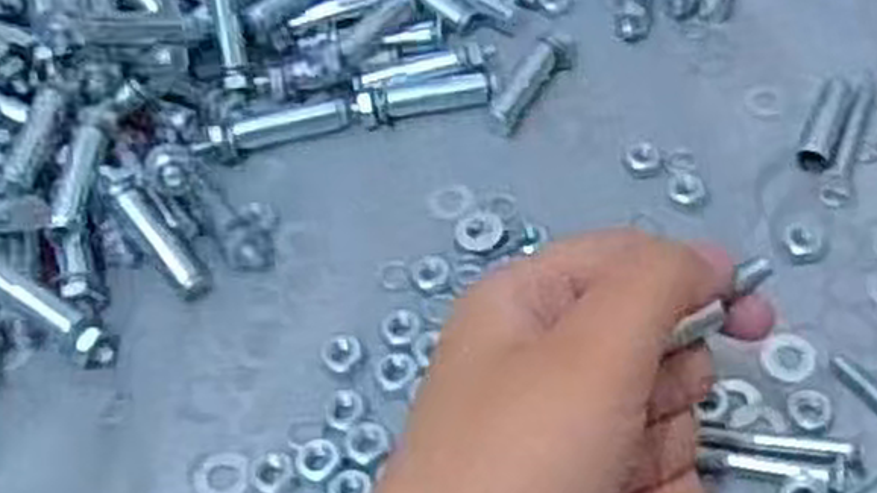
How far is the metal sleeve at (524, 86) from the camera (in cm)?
44.7
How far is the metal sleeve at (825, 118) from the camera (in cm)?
42.5
